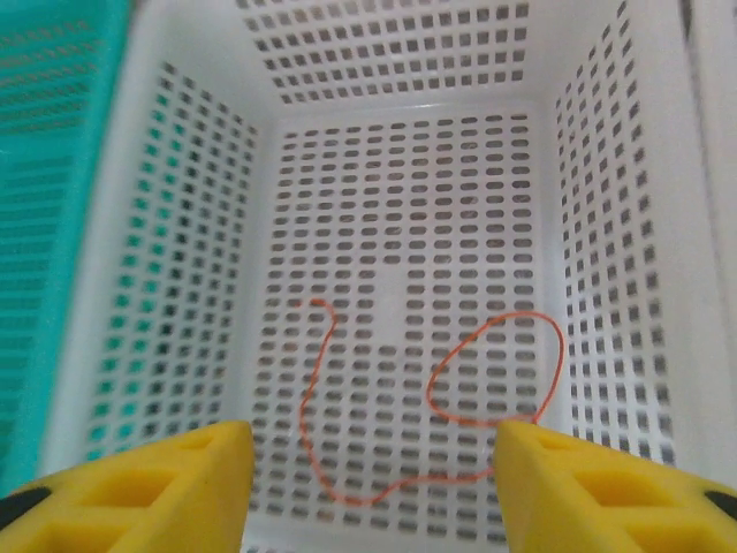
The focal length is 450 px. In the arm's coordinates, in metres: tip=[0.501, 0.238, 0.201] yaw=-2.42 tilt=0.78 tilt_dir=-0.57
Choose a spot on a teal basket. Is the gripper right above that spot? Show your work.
Teal basket: at (60, 45)
Where the gripper would land: (453, 418)
Gap right in the picture: about -0.234 m
Gap up in the picture: about 0.235 m
Picture right, in the arm's axes = (cos(yaw), sin(yaw)) = (cos(-2.42), sin(-2.42)) = (-0.751, -0.661)
Picture up, in the arm's axes = (-sin(yaw), cos(yaw)) = (0.661, -0.751)
Move = gap right * picture right + gap up * picture up = -0.234 * (-0.751, -0.661) + 0.235 * (0.661, -0.751) = (0.331, -0.022) m
New position = tip + move = (0.501, 0.238) + (0.331, -0.022) = (0.832, 0.216) m
Distance to move = sqrt(0.331^2 + (-0.022)^2) = 0.332 m
Lined up (within 0.02 m)? 0.332 >= 0.02, so no
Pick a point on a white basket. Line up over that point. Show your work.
White basket: at (433, 166)
Where the gripper would land: (453, 418)
Gap right in the picture: about -0.004 m
Gap up in the picture: about 0.156 m
Picture right, in the arm's axes = (cos(yaw), sin(yaw)) = (cos(-2.42), sin(-2.42)) = (-0.751, -0.661)
Picture up, in the arm's axes = (-sin(yaw), cos(yaw)) = (0.661, -0.751)
Move = gap right * picture right + gap up * picture up = -0.004 * (-0.751, -0.661) + 0.156 * (0.661, -0.751) = (0.106, -0.115) m
New position = tip + move = (0.501, 0.238) + (0.106, -0.115) = (0.607, 0.123) m
Distance to move = sqrt(0.106^2 + (-0.115)^2) = 0.156 m
Already lined up (within 0.02 m)? 0.156 >= 0.02, so no
